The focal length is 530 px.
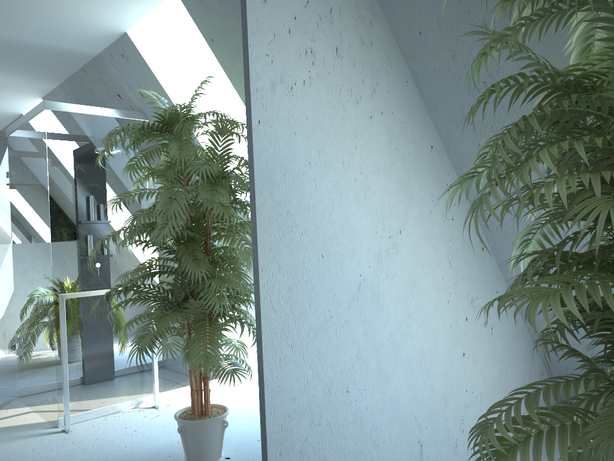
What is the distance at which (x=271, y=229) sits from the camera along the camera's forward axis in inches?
70.4

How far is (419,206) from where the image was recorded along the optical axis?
7.65ft

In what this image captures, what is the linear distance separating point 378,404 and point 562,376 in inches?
40.4

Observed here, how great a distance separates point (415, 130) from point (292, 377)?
119 centimetres

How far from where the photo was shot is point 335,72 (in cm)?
202

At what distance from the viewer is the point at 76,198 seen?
1.39 m

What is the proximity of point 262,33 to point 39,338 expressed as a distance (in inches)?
45.9

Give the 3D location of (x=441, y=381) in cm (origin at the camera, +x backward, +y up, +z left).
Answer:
(-239, -68, -60)

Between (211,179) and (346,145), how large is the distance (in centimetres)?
61

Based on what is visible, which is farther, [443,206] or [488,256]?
[488,256]

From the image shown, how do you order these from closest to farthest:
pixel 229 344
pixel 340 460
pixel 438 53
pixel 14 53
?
pixel 14 53
pixel 229 344
pixel 340 460
pixel 438 53

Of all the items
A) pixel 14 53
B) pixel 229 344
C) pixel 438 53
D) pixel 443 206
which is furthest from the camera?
pixel 443 206

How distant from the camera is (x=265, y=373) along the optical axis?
1.74 meters

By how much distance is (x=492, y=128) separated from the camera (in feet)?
7.42

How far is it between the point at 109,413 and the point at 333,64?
141 centimetres

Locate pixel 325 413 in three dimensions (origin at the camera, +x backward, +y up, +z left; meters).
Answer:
(-1.91, -0.66, -0.07)

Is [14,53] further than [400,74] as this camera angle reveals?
No

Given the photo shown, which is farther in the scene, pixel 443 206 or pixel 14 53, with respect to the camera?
pixel 443 206

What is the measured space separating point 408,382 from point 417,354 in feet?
0.42

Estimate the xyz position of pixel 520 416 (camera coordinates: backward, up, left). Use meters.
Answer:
(-1.07, -0.37, -0.43)

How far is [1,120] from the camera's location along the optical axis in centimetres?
128

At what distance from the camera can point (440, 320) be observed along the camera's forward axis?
2.40 m

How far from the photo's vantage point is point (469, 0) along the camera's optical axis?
1975mm
